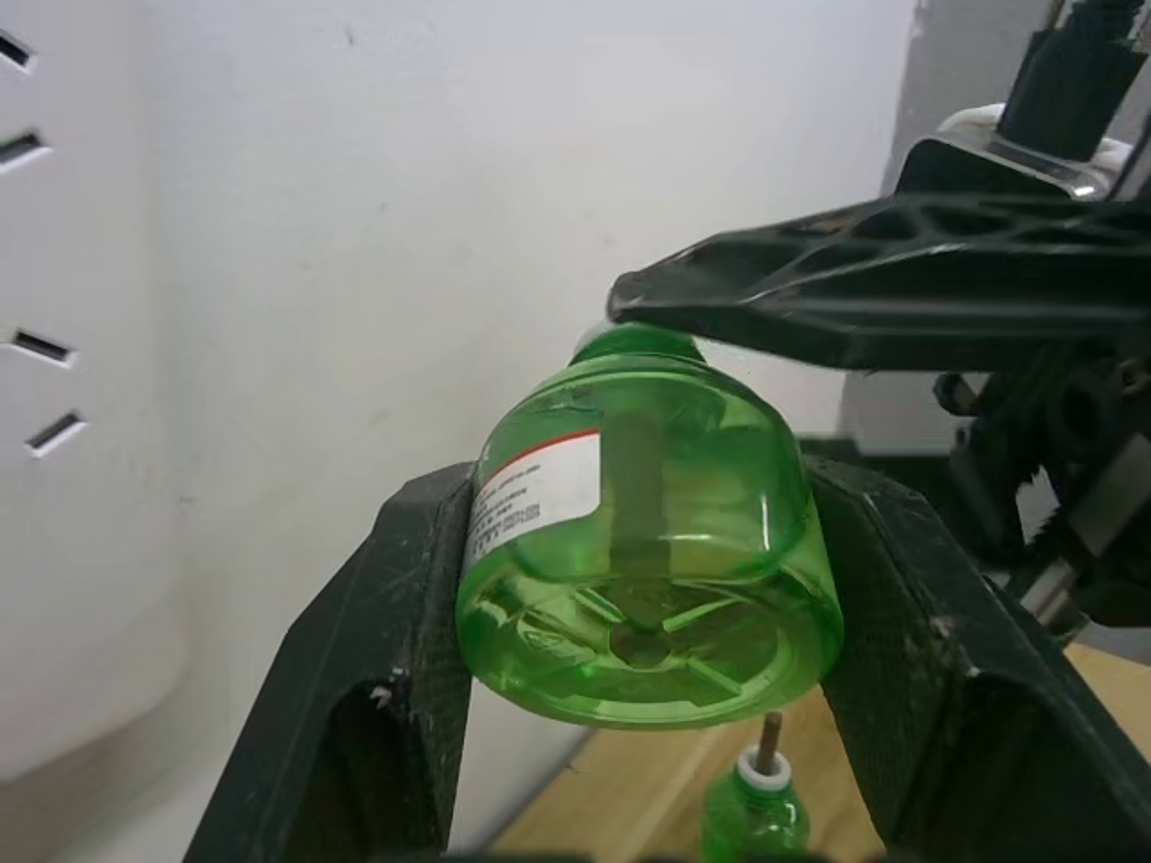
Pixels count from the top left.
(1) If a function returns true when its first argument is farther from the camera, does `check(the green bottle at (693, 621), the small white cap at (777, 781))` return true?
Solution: no
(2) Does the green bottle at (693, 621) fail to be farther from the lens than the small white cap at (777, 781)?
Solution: yes
